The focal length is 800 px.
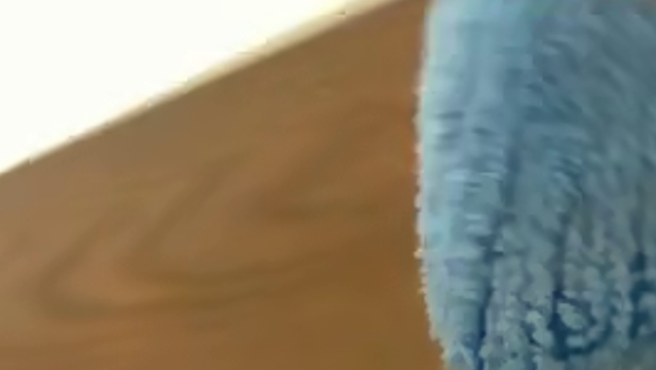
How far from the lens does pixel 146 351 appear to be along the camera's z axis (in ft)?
1.658

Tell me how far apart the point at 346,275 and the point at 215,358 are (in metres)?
0.096

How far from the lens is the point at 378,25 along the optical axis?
18.13 inches

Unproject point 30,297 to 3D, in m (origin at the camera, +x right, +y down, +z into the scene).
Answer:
(-0.194, 0.074, 0.595)

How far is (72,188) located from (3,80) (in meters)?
0.085

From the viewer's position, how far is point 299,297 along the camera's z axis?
1.446 ft

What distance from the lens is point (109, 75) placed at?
1.845 feet

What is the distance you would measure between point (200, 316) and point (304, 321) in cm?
7.8

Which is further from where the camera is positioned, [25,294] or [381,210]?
[25,294]

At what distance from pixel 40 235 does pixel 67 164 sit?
0.172ft

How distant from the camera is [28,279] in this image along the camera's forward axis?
603mm

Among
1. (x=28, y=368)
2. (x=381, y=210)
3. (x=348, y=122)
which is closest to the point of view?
(x=381, y=210)

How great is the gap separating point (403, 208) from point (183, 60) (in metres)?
0.206

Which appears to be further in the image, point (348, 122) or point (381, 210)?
point (348, 122)

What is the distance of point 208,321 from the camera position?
18.89 inches

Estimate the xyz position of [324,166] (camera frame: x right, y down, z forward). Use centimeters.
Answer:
(0.0, -1.1, 45.6)

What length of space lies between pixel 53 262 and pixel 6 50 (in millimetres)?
145

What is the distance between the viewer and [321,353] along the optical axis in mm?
421

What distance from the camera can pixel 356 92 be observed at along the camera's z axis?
18.00 inches

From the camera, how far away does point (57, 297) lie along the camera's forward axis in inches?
22.64

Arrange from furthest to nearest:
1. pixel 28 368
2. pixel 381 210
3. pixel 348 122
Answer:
pixel 28 368 > pixel 348 122 > pixel 381 210

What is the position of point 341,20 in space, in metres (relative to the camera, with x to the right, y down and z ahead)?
(0.009, -0.098, 0.482)
